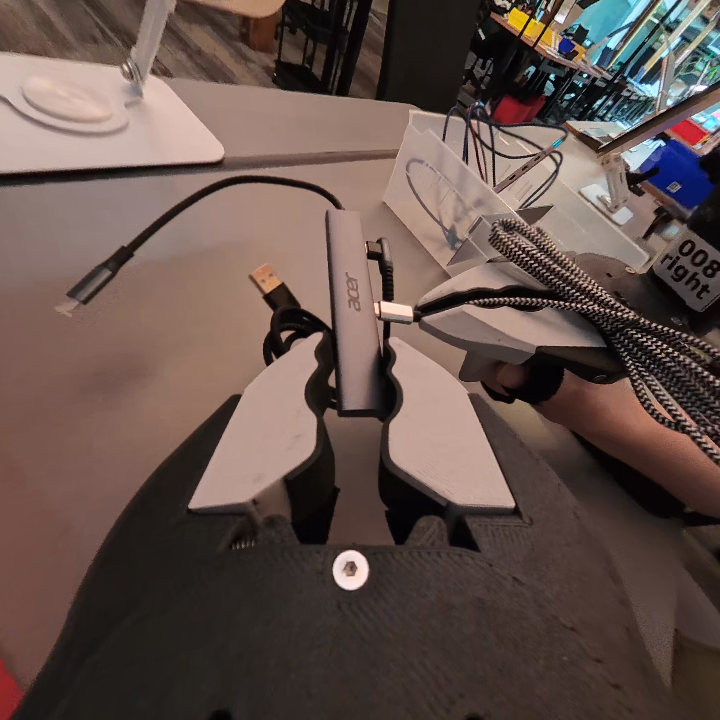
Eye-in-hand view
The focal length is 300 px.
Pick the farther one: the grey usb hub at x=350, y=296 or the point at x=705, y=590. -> I'd go with the point at x=705, y=590.
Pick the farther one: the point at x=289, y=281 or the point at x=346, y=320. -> I'd go with the point at x=289, y=281.
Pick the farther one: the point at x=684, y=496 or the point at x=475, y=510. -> I'd go with the point at x=684, y=496.
